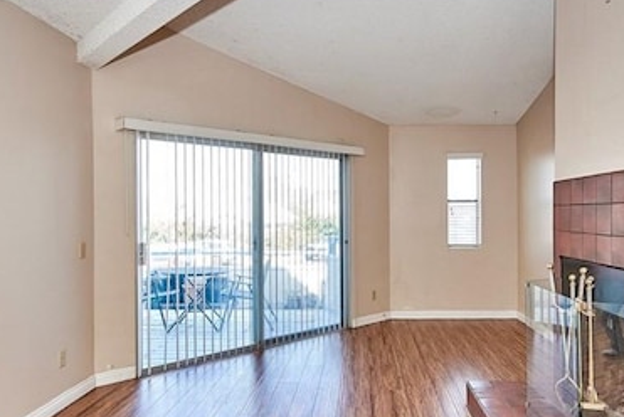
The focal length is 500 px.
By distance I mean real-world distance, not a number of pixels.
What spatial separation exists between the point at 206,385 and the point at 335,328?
6.95 feet

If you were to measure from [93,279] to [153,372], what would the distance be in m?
0.90

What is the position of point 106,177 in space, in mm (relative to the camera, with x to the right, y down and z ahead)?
(-1549, -230, 3889)

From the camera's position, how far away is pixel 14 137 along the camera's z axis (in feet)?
9.85

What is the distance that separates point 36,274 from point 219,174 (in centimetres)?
175

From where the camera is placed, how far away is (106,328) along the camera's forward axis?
385 centimetres

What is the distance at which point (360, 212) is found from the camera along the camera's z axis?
5.84m

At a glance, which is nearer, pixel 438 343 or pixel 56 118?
pixel 56 118

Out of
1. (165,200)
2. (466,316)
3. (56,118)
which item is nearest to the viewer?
(56,118)

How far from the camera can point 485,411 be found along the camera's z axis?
2746mm

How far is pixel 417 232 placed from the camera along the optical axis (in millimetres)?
6276

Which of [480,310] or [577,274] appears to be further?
[480,310]

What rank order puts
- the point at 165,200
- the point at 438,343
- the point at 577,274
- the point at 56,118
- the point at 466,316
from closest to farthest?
the point at 577,274
the point at 56,118
the point at 165,200
the point at 438,343
the point at 466,316

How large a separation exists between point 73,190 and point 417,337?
357cm

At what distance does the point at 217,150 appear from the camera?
4.47 m

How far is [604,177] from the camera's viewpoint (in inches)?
92.4

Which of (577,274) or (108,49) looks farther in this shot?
(108,49)

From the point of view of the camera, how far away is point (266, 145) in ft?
16.0

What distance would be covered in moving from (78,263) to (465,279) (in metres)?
4.46

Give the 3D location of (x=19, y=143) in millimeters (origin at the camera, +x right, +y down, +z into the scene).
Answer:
(-1715, -375, 3039)

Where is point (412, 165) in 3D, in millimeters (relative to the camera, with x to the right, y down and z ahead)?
(1278, -531, 6328)

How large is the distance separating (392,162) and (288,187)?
5.92 feet

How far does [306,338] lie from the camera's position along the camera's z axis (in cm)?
521
